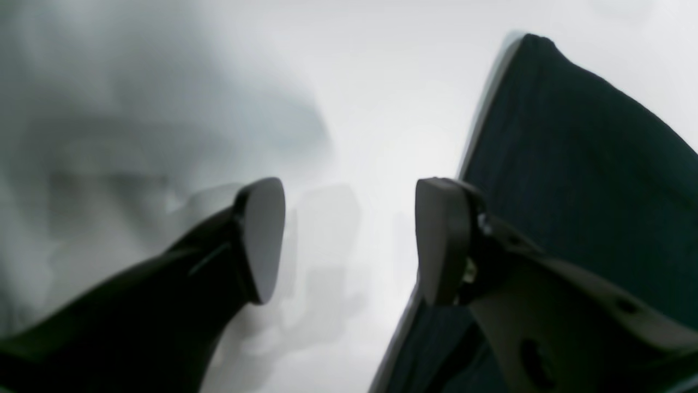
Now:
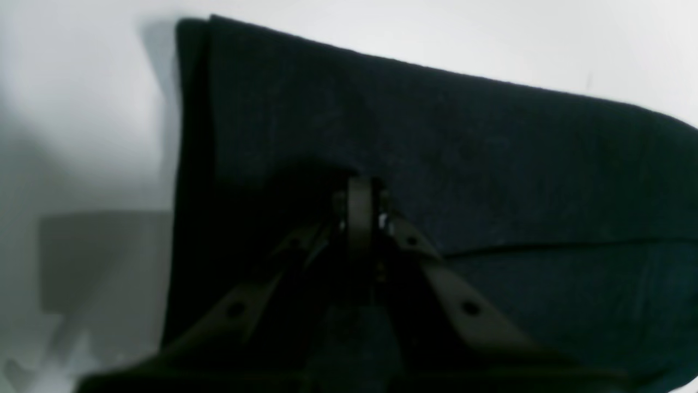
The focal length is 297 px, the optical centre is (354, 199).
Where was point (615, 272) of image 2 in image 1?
out of view
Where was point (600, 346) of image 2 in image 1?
out of view
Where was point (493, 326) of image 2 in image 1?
on the gripper
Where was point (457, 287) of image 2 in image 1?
on the gripper
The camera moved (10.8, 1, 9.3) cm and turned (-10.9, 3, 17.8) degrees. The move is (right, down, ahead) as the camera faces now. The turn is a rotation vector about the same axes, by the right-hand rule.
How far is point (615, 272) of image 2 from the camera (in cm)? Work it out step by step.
Match in image 1: out of view, so can't triangulate
Depth by eye ≈ 14.8 cm
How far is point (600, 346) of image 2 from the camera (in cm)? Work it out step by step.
Match in image 1: out of view, so can't triangulate
Depth by eye ≈ 15.2 cm
